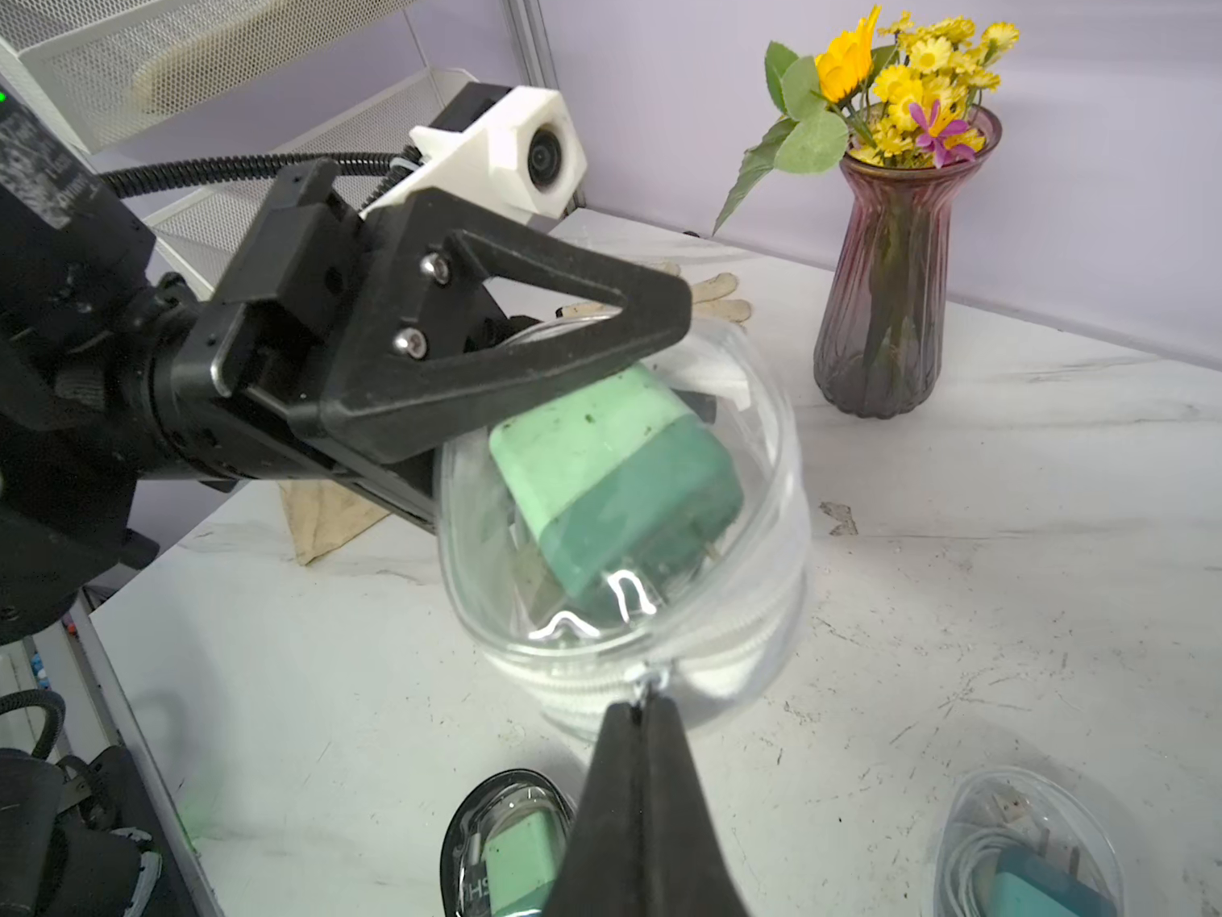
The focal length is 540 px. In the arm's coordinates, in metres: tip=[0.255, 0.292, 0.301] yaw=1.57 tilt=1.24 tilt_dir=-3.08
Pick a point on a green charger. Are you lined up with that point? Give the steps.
Green charger: pixel (615, 464)
Where the gripper would land if it went straight down: (727, 908)
Error right in the image: about -0.001 m
Error up in the image: about 0.040 m
Image right, in the arm's axes = (cos(yaw), sin(yaw)) = (cos(1.57), sin(1.57)) = (0.001, 1.000)
Image up, in the arm's axes = (-sin(yaw), cos(yaw)) = (-1.000, 0.001)
Move = error right * image right + error up * image up = -0.001 * (0.001, 1.000) + 0.040 * (-1.000, 0.001) = (-0.040, -0.001) m
Target = tip + move = (0.255, 0.292) + (-0.040, -0.001) = (0.215, 0.291) m
Distance to move = sqrt((-0.040)^2 + (-0.001)^2) = 0.040 m
Lined up (within 0.02 m)? 0.040 >= 0.02, so no
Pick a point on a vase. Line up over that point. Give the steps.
Vase: pixel (879, 340)
Where the gripper would land if it went straight down: (727, 908)
Error right in the image: about 0.159 m
Error up in the image: about 0.316 m
Image right, in the arm's axes = (cos(yaw), sin(yaw)) = (cos(1.57), sin(1.57)) = (0.001, 1.000)
Image up, in the arm's axes = (-sin(yaw), cos(yaw)) = (-1.000, 0.001)
Move = error right * image right + error up * image up = 0.159 * (0.001, 1.000) + 0.316 * (-1.000, 0.001) = (-0.316, 0.159) m
Target = tip + move = (0.255, 0.292) + (-0.316, 0.159) = (-0.061, 0.451) m
Distance to move = sqrt((-0.316)^2 + 0.159^2) = 0.354 m
Lined up before the move (within 0.02 m)? 0.354 >= 0.02, so no
